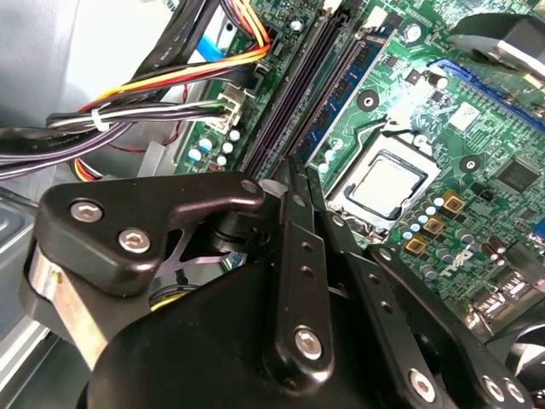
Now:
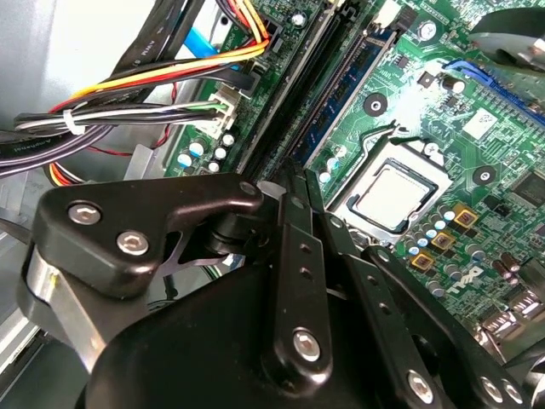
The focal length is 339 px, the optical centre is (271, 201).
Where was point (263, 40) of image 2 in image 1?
[265, 44]
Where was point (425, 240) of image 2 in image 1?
[417, 225]
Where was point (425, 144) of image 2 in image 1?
[414, 136]
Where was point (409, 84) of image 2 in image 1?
[398, 82]
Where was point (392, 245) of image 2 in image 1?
[387, 231]
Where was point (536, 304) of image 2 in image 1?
[523, 284]
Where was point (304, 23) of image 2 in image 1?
[301, 28]
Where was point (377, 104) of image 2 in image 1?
[370, 100]
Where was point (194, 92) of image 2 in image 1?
[203, 92]
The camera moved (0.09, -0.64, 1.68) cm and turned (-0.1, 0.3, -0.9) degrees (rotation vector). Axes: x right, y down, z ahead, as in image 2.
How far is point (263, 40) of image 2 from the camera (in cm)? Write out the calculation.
Match in image 1: (265, 44)
Lens distortion: small
With the camera's turn undone = (265, 44) rotated by (0.1, -0.3, 0.9) degrees = (266, 43)
Disparity in x = 266 - 263 = 3 px, too small to triangulate
Depth by eye ~ 13.3 cm
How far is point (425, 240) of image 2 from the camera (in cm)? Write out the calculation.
Match in image 1: (417, 225)
Lens distortion: small
With the camera's turn undone = (417, 225) rotated by (0.1, -0.3, 0.9) degrees = (414, 227)
Disparity in y = 227 - 240 = -13 px
Pixels from centre = 227 - 201 = 26 px
Depth = (focal length * move down - pixels from centre * move ahead) / disparity = (339 * (-0.64) - 26 * 1.68) / (-13) = (-216.96 - 43.68) / (-13) = -260.64 / (-13) = 20.0 cm
